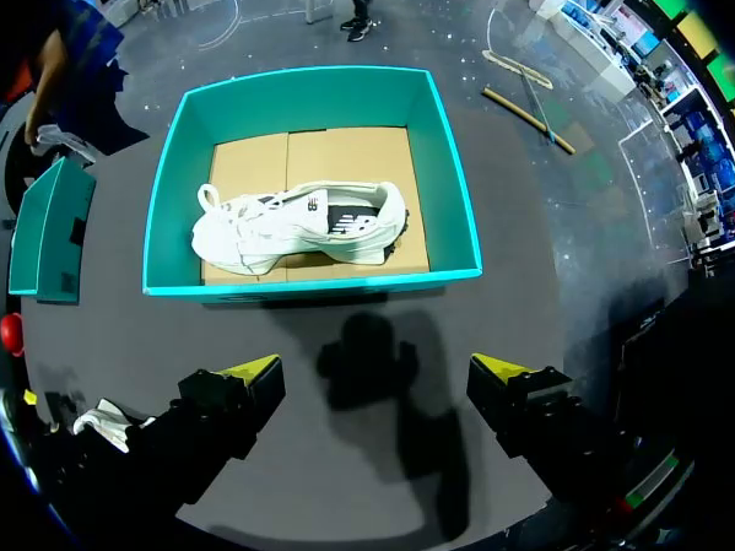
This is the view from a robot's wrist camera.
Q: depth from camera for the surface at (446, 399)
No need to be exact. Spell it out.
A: thirty-six centimetres
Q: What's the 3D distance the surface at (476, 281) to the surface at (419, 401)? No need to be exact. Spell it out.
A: twenty-one centimetres
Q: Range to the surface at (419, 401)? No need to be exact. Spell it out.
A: thirty-six centimetres
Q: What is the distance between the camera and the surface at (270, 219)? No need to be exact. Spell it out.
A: twenty-seven centimetres
